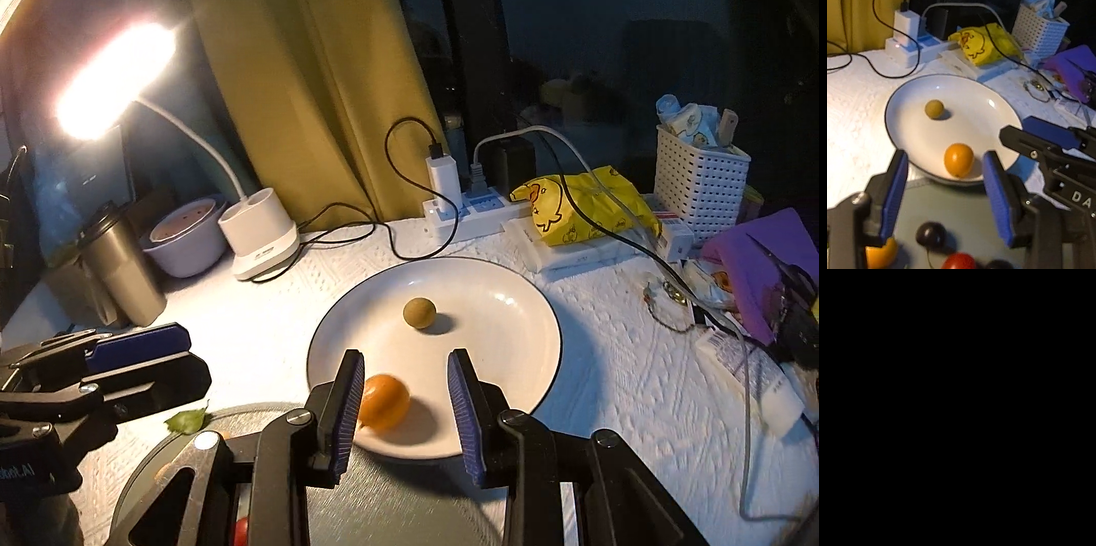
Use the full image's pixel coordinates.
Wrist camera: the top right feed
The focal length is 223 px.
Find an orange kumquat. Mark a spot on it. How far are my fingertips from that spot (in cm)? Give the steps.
Where the fingertips would meet: pixel (943, 159), depth ≈ 13.1 cm
Orange kumquat: pixel (958, 159), depth ≈ 22.5 cm
Ahead = object depth − fingertip depth = 22.5 − 13.1 = 9.4 cm
Right of the fingertips ≈ 1.6 cm
Down from the fingertips ≈ 2.5 cm
Total distance = √(ahead² + right² + down²) = √(9.4² + 1.6² + 2.5²) = 9.9 cm
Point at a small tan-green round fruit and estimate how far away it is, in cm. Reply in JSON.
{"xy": [934, 109], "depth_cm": 29.1}
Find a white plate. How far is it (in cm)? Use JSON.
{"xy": [977, 99], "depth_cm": 33.4}
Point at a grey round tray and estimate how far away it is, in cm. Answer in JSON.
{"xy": [966, 215], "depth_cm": 20.8}
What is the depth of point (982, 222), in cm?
20.4
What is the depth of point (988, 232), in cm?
19.7
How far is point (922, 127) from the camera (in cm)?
28.4
